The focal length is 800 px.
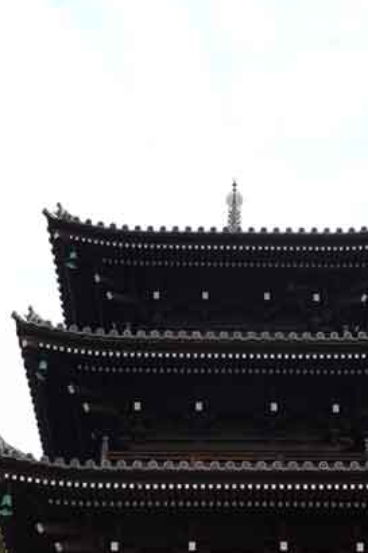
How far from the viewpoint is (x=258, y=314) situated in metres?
21.6

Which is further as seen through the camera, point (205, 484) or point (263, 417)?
point (263, 417)

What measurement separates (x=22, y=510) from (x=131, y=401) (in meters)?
4.13

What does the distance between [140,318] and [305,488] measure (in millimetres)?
7844

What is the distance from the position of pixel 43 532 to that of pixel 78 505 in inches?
44.9

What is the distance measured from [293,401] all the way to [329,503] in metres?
4.09

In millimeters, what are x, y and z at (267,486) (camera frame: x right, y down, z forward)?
(1649, 4140, 15348)

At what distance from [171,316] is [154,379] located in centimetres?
281

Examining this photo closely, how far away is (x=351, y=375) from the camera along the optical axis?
1892 cm

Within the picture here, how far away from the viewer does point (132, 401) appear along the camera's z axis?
63.6 feet

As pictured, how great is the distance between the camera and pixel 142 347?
18.6 m

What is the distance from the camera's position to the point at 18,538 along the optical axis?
17.4 m

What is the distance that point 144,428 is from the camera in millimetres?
19346

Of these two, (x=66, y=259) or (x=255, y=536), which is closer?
(x=255, y=536)

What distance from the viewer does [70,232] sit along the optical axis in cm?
2082

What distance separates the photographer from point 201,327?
840 inches

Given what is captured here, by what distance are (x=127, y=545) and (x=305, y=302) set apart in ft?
27.6

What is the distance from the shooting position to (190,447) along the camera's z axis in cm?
1888

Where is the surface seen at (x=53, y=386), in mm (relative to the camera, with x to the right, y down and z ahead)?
(-3218, 2716, 19639)

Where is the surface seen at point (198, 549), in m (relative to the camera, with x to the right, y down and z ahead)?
(0.30, 5.76, 16.27)

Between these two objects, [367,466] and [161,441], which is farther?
[161,441]
